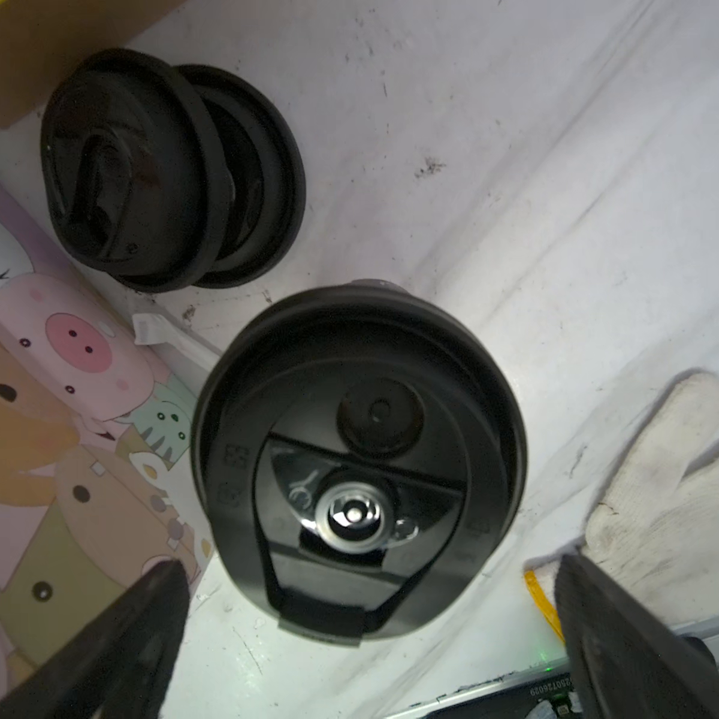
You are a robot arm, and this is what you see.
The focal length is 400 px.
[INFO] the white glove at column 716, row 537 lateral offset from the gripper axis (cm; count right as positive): 20.1
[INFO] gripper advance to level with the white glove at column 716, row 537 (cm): 9.6
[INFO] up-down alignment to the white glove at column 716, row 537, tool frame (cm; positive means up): -10.7
